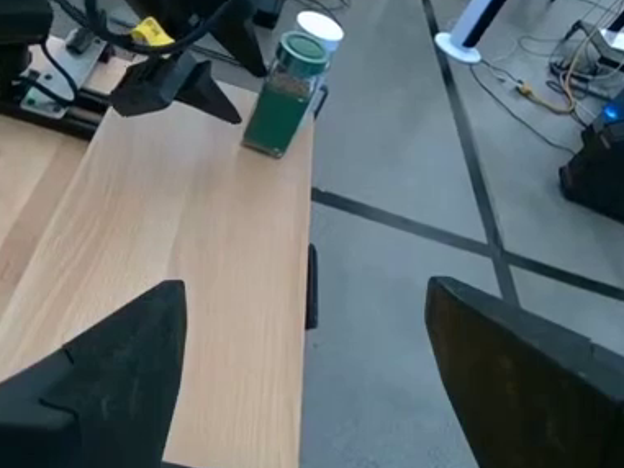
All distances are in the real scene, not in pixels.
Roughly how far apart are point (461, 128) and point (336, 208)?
104.9 cm

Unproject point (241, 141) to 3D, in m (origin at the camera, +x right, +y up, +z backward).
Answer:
(-0.069, 0.090, -0.507)

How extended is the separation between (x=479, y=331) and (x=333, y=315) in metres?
1.542

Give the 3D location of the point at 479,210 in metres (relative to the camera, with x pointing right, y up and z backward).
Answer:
(0.672, 0.099, -2.247)

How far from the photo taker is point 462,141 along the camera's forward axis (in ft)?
8.403

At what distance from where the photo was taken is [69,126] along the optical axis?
1.973 feet

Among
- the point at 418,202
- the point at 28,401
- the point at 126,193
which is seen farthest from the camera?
the point at 418,202

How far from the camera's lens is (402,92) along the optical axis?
2.656 meters

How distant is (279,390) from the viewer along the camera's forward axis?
358 millimetres

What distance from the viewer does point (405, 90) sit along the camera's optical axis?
268.2 cm

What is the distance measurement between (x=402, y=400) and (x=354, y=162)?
96.6 cm

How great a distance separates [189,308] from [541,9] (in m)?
4.688

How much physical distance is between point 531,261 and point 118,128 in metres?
1.997

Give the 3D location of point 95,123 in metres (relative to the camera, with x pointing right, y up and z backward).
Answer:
(-0.262, 0.134, -0.615)

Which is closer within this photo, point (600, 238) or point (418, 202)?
point (418, 202)

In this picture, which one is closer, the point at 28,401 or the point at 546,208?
the point at 28,401

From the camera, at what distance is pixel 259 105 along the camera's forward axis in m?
0.472

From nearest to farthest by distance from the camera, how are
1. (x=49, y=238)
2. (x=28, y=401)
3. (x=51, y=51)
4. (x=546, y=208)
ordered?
(x=28, y=401), (x=49, y=238), (x=51, y=51), (x=546, y=208)

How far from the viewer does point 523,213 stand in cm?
236.5

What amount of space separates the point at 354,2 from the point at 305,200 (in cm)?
297.7

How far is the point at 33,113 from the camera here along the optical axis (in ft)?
1.925

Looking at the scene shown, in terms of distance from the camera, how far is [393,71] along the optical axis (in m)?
2.765

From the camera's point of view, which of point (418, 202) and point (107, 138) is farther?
point (418, 202)
